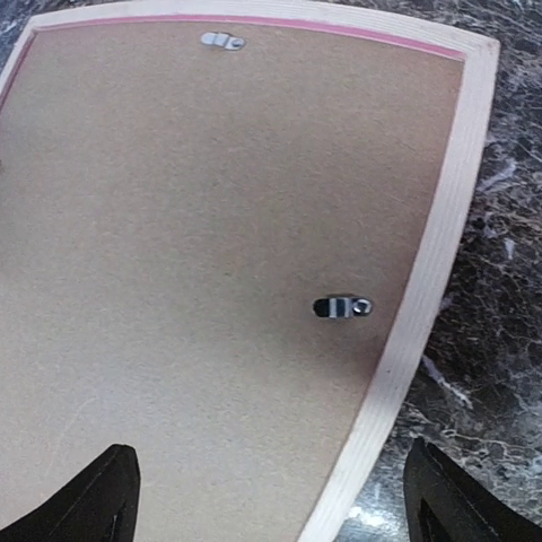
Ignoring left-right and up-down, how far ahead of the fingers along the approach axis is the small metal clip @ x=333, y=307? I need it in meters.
0.068 m.
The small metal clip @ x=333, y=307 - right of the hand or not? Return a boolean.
True
